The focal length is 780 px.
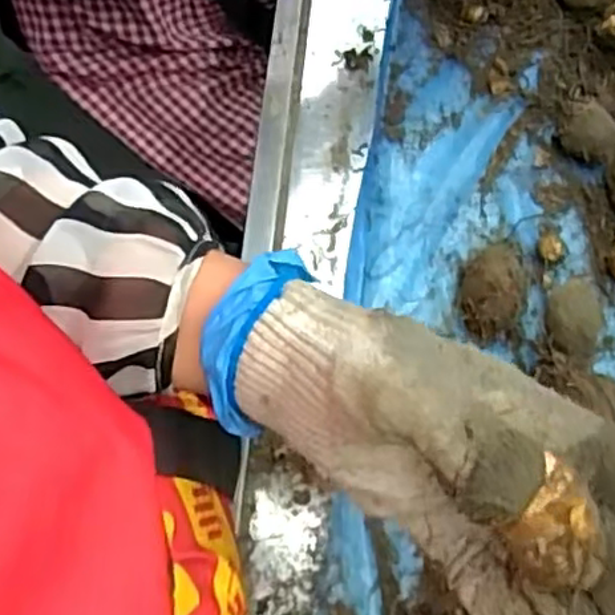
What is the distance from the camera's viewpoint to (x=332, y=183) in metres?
0.534

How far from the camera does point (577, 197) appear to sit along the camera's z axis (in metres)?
0.521

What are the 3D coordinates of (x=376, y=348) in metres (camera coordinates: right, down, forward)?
(0.026, 0.014, 0.288)

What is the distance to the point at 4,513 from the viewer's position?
0.677 feet

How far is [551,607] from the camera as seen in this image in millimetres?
279

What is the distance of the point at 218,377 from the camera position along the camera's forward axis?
0.326 metres

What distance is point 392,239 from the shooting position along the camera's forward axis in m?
0.519

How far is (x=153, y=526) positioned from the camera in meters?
0.269

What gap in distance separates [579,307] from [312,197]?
7.50 inches

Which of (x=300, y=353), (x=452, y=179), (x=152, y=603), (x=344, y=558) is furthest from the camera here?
(x=452, y=179)

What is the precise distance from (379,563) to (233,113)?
0.352 meters

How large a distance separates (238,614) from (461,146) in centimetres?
33.0

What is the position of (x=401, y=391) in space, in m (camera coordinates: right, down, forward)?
(0.033, 0.028, 0.273)

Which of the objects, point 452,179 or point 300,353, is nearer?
point 300,353

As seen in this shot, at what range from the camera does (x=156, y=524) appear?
0.890 feet

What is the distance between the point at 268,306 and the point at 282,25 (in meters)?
0.310

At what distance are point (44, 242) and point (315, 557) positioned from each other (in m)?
0.246

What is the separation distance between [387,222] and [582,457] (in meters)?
0.267

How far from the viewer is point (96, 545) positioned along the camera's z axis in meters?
0.238

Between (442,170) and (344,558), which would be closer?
(344,558)

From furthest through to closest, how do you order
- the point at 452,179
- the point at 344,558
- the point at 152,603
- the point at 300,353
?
the point at 452,179 → the point at 344,558 → the point at 300,353 → the point at 152,603

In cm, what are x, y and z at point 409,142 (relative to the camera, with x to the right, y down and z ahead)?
(7.3, -11.7, 53.7)

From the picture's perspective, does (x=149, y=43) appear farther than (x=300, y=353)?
Yes
